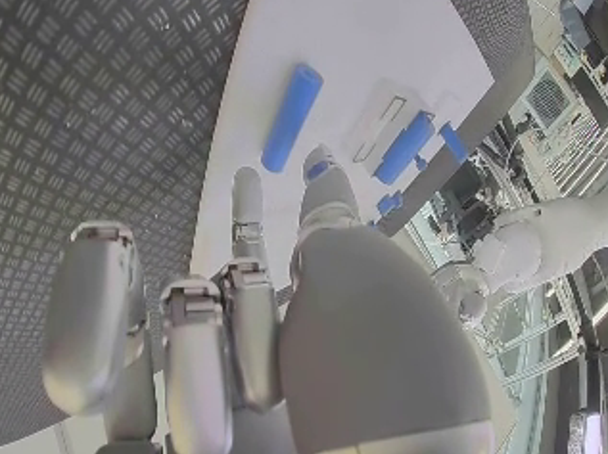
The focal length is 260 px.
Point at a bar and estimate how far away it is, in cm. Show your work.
Pixel: (292, 113)
Opposite edges: (270, 171), (310, 68)
Size in pixels = √((310 - 270)² + (171 - 68)²) = 110 px
Actual size ≈ 5.1 cm
Distance = focal length · actual size / size in pixels = 260 · 5.1 / 110 = 12.1 cm
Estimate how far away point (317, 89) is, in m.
0.114
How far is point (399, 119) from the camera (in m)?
0.186
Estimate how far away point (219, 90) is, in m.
0.109
